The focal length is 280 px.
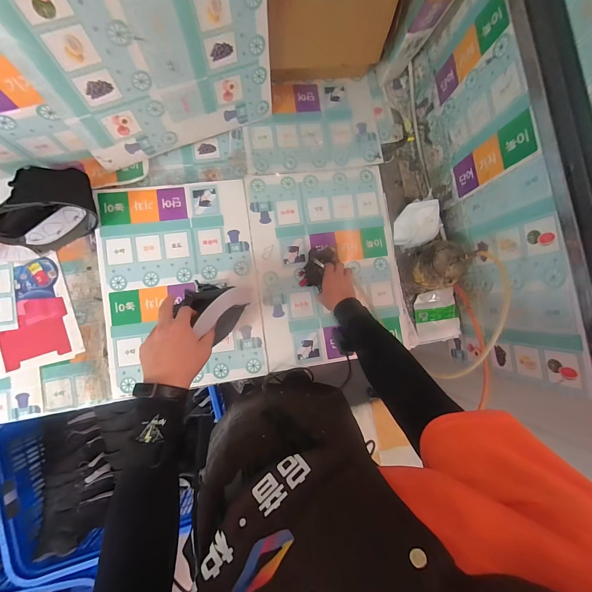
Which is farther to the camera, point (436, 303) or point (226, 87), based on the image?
point (436, 303)

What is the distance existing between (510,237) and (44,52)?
95.4 cm

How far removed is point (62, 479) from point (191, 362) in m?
1.218

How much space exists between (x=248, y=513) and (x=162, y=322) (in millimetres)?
283

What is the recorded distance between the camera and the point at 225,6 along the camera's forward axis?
0.536 metres

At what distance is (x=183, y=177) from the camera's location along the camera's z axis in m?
0.771

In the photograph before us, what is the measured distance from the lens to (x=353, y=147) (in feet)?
2.651

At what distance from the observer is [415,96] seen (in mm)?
835

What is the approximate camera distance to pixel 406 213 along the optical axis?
769mm

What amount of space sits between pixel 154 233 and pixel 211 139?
311 millimetres

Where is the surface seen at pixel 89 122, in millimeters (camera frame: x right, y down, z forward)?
(-448, -377, 609)

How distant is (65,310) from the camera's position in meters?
0.717

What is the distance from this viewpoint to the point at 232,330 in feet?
2.434

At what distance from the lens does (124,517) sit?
1.063 feet

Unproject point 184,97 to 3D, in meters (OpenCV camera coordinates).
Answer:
(-0.265, -0.469, 0.664)

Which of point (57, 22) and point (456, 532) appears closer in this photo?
point (456, 532)

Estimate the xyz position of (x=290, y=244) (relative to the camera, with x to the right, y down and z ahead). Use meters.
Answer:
(-0.016, -0.141, 0.774)

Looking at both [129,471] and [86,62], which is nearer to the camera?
[129,471]

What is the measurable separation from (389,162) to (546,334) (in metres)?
0.587

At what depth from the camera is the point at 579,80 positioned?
1.509 ft

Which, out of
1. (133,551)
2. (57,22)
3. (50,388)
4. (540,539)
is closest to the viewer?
(540,539)

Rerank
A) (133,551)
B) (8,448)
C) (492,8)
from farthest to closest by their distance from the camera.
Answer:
(8,448) > (492,8) > (133,551)

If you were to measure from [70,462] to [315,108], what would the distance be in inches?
61.96
